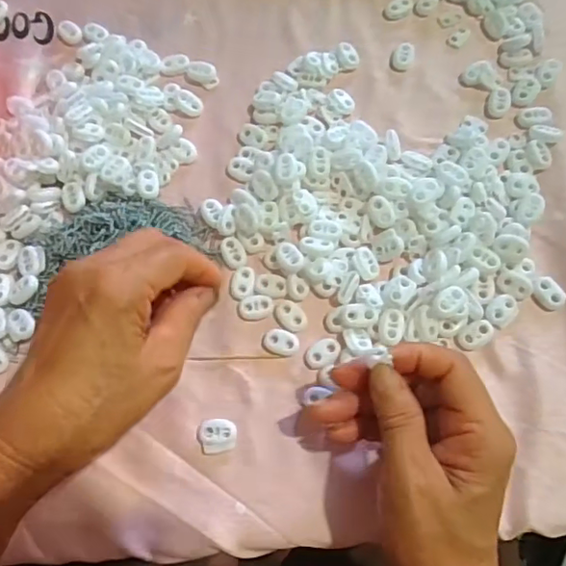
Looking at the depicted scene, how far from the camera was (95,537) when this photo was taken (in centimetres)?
31.5

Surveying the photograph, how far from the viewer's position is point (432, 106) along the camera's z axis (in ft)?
1.300

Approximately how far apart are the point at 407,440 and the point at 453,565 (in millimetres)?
58

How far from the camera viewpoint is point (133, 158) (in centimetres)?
39.0

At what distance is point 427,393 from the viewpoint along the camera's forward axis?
11.37 inches

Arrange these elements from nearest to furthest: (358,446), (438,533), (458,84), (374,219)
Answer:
1. (438,533)
2. (358,446)
3. (374,219)
4. (458,84)

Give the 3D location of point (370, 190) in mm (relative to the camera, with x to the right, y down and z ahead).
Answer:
(58, -62, 366)

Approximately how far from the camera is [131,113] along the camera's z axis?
0.395m

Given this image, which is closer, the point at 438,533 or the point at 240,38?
the point at 438,533

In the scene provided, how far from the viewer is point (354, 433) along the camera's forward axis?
0.297 m

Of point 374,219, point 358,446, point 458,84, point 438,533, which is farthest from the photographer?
point 458,84

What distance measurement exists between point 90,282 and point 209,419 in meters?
0.124

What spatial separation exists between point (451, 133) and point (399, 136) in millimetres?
36

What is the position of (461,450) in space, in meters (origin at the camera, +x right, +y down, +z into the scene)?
(0.085, 0.080, 0.260)

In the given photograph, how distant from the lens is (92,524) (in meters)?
0.317

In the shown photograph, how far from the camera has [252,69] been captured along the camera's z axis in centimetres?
42.0

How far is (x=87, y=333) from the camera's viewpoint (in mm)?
247

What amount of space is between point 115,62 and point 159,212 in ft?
0.415

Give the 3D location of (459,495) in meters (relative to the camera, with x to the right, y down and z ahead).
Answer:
(0.081, 0.097, 0.251)

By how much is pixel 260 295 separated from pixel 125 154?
0.143m

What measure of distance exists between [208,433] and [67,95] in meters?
0.259

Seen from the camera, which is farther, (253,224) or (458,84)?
(458,84)
